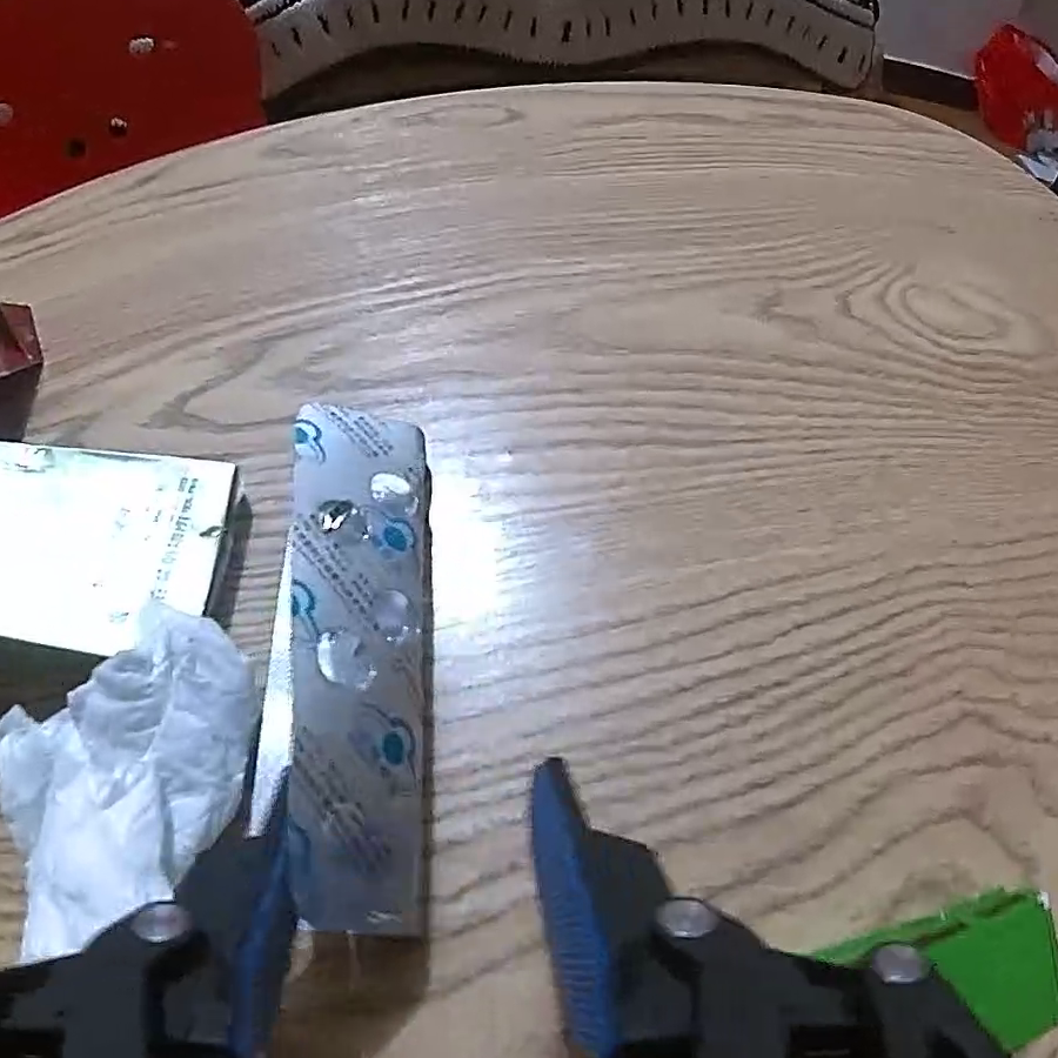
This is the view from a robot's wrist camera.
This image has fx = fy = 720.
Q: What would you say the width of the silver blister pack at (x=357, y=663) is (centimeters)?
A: 2.6 cm.
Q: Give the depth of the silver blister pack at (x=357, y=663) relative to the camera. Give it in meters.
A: 0.132 m.
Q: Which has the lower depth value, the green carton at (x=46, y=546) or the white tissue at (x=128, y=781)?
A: The white tissue.
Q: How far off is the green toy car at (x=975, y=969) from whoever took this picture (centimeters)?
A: 7.9 cm.
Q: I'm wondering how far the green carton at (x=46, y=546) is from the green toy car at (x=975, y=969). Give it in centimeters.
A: 19.9 cm.
